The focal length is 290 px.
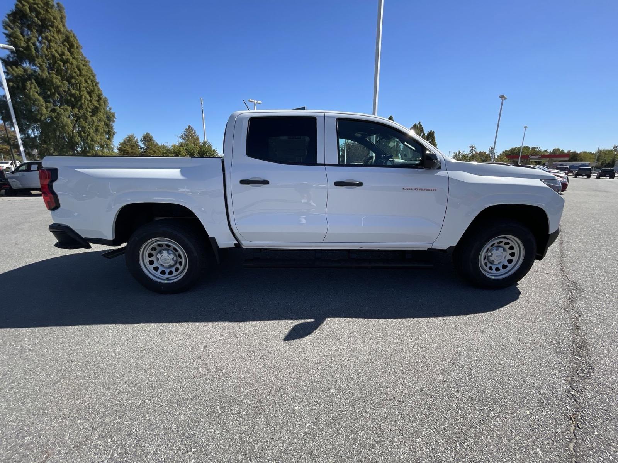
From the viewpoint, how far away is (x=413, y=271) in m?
4.26

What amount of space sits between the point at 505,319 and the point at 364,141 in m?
2.50

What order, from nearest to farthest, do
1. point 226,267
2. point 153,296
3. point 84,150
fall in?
point 153,296
point 226,267
point 84,150

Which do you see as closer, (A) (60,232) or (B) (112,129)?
(A) (60,232)

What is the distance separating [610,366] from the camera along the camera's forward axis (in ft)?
7.70

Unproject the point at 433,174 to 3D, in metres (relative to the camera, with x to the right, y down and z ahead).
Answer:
(1.43, -0.66, 3.32)

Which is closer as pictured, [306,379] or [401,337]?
[306,379]

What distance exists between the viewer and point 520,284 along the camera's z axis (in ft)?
12.8

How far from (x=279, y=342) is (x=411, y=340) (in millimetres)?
1227

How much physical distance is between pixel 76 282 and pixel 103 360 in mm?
2143

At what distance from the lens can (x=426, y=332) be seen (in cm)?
281

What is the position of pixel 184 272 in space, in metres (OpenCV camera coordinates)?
(-1.50, 0.50, 3.49)

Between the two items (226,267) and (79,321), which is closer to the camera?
(79,321)

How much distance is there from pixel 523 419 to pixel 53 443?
2.90 m

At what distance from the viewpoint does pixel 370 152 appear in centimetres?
346

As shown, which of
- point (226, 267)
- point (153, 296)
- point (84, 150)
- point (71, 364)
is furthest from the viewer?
point (84, 150)

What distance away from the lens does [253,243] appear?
3.45 meters

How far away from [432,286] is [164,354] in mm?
3138

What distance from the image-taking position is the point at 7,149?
59531 millimetres

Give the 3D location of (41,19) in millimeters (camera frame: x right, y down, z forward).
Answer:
(-22329, -17776, 24141)

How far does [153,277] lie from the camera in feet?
11.5

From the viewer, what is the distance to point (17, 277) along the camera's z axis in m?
4.05

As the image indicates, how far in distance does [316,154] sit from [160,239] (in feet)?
6.83
